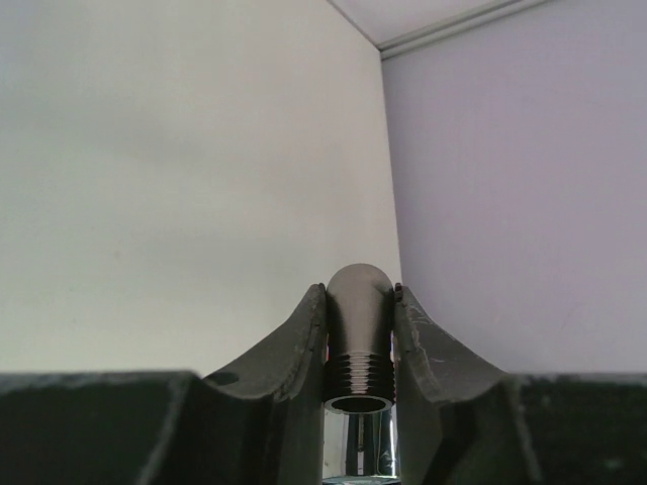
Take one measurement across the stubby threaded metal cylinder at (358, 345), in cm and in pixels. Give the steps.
True size ≈ 4.5 cm
Edges: (358, 264), (358, 412)
Size in pixels = 412 - 264 = 148 px
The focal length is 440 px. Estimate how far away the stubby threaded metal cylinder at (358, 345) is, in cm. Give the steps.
Distance = focal length · true size / size in pixels = 440 · 4.5 / 148 = 13.4 cm
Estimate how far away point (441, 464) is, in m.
0.062
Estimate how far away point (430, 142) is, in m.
0.907
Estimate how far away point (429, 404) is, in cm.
6.2
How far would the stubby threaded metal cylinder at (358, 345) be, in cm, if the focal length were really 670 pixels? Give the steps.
Distance = focal length · true size / size in pixels = 670 · 4.5 / 148 = 20.4 cm
